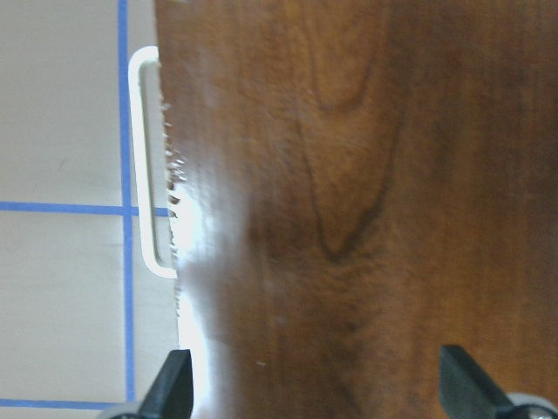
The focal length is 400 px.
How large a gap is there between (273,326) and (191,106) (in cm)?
14.6

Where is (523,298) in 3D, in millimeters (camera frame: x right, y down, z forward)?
(159, 58, 265)

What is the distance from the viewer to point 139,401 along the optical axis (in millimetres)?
487

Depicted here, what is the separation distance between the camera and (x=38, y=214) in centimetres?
45.6

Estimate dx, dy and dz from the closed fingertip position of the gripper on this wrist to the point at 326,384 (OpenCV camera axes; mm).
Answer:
(17, 57, 107)

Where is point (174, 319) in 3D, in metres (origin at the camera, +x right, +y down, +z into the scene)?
(-0.124, 0.127, 0.473)

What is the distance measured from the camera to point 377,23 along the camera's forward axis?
0.775ft

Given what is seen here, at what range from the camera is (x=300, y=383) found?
266mm

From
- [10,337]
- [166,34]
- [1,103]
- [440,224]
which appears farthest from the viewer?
[10,337]

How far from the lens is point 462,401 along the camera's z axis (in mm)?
127

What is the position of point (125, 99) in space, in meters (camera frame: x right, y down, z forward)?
(-0.170, -0.121, 0.441)

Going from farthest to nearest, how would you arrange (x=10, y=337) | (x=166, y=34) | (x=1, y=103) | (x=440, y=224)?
(x=10, y=337), (x=1, y=103), (x=440, y=224), (x=166, y=34)

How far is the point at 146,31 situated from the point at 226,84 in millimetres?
254

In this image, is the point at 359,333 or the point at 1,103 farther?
the point at 1,103

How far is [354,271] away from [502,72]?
150 millimetres

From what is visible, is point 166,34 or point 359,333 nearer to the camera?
point 166,34

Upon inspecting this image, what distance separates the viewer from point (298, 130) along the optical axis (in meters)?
0.243

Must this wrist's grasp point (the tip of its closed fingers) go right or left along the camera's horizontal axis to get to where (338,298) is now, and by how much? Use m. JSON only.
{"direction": "right", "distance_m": 0.024}

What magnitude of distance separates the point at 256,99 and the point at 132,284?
0.315 meters

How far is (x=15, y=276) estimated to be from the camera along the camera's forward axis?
0.464 m

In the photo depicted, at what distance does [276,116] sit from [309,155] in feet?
0.101

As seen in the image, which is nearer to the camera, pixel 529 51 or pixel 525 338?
pixel 529 51

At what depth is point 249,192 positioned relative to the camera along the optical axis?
246 mm

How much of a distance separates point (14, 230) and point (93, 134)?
143mm

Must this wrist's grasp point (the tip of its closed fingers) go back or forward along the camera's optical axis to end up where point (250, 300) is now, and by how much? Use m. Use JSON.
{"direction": "forward", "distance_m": 0.096}

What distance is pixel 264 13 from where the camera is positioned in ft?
0.763

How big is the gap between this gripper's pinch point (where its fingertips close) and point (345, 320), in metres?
0.106
